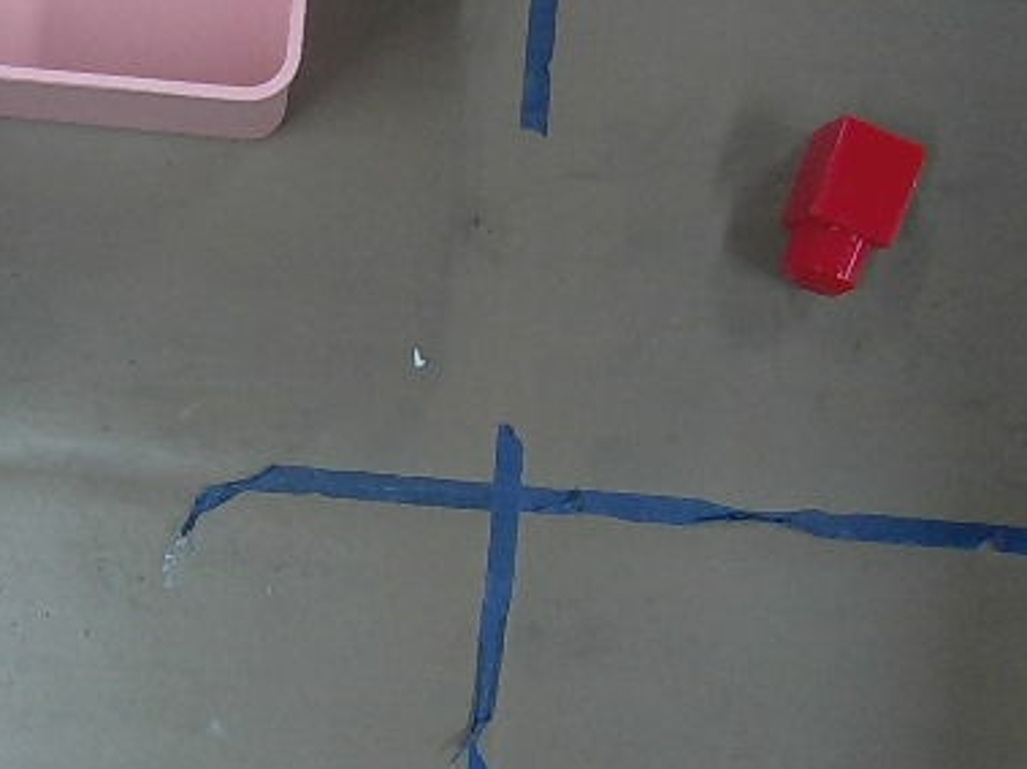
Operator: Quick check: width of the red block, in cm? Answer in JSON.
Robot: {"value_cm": 3.7}
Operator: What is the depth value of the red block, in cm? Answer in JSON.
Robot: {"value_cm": 43.0}
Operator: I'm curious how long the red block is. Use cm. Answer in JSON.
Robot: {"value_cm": 6.0}
